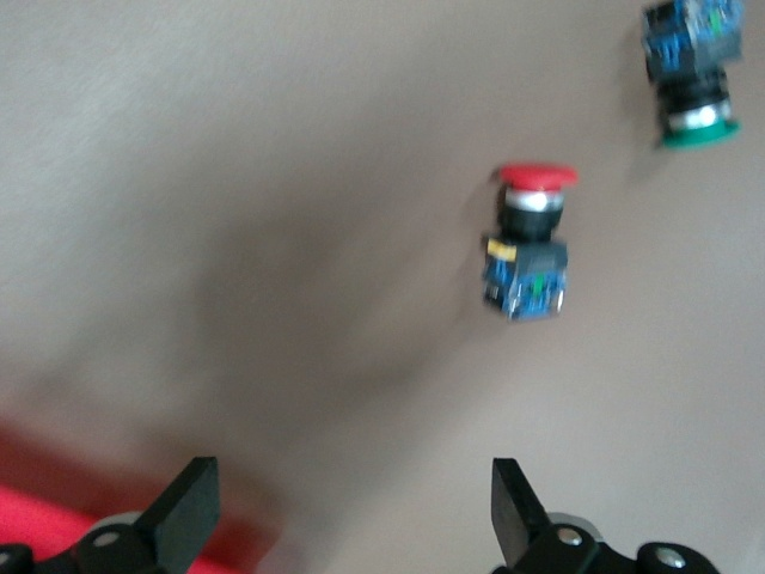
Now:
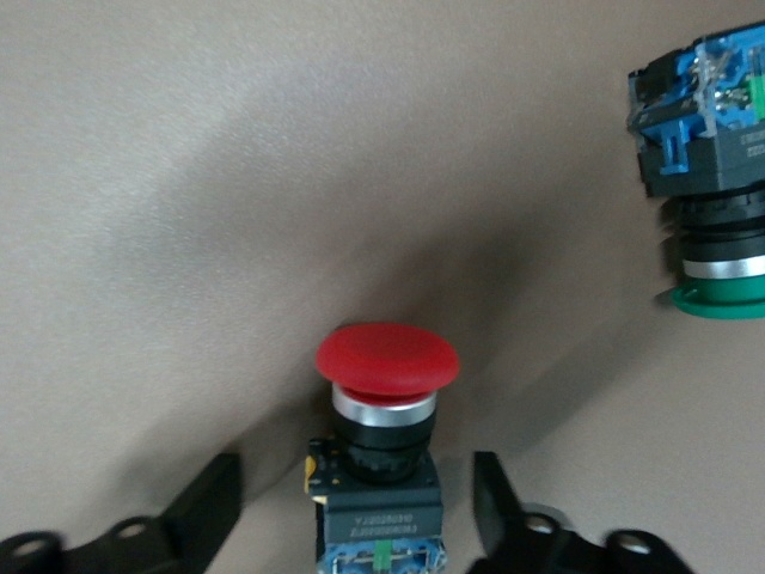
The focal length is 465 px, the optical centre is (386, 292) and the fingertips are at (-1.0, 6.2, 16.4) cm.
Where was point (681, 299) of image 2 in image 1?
[668, 143]
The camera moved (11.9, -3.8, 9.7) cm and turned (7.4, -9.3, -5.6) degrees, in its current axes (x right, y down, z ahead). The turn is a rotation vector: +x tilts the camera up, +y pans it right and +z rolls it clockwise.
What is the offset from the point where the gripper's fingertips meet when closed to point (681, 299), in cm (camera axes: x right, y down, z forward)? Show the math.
Same point in image 1: (668, 143)
Lens distortion: small
Without the rotation = (668, 143) rotated by (-7.4, 9.3, 5.6) degrees = (784, 227)
Disparity in x = 784 − 681 = 103 px
Pixels from centre = 784 − 386 = 398 px
Depth = (focal length × move right − pixels from centre × move ahead) / disparity = (465 × 11.9 − 398 × 9.7) / 103 = (5533.5 − 3860.6) / 103 = 1672.9 / 103 = 16.2 cm
Right of the camera = (x − centre x) × depth / focal length = (681 − 386) × 16.2 / 465 = 10.3 cm
Down from the camera = (y − centre y) × depth / focal length = (299 − 292) × 16.2 / 465 = 0.2 cm
From the fingertips = (right, down, depth) − fingertips = (10.3, 0.2, 16.2) − (-1.0, 6.2, 16.4) = (11.3, -6.0, -0.2) cm
Would the fingertips close on that exact spot? no
